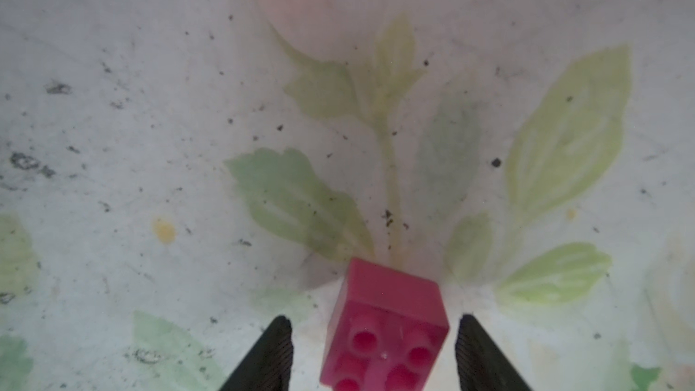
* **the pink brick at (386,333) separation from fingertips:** 0.4 in.
